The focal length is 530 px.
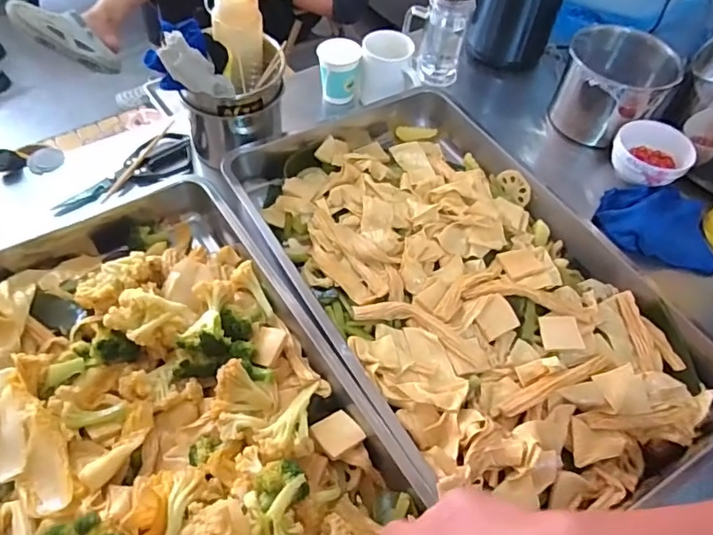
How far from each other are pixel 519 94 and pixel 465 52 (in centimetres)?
14.9

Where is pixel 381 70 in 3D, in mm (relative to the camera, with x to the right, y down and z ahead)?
(40, -329, 900)

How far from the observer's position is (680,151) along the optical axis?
88.4 centimetres

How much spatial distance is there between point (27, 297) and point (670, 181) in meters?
0.931

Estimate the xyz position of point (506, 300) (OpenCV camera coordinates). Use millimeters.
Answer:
(183, 42, 653)

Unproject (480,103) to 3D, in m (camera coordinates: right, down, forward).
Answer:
(0.263, -0.348, 1.149)

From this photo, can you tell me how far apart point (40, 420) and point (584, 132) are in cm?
93.1

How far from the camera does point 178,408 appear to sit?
1.815ft

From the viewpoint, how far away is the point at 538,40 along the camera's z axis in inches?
40.97

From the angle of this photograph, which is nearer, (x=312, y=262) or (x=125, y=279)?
(x=125, y=279)

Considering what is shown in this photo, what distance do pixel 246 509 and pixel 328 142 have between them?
54.3cm

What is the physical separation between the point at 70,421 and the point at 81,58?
4.408 ft

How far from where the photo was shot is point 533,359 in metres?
0.618

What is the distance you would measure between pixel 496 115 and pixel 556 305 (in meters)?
0.622

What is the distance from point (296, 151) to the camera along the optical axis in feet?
2.660

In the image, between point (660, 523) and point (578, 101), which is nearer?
point (660, 523)

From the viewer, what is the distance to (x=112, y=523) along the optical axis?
1.427 feet

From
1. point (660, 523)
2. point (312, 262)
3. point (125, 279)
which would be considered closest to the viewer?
point (660, 523)

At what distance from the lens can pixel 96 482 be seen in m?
0.474

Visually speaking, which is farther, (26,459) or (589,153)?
(589,153)

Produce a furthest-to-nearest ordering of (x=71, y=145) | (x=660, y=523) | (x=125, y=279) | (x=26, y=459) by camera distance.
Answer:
(x=71, y=145), (x=125, y=279), (x=26, y=459), (x=660, y=523)

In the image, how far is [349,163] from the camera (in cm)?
78.8

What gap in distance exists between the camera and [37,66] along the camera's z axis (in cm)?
220.3
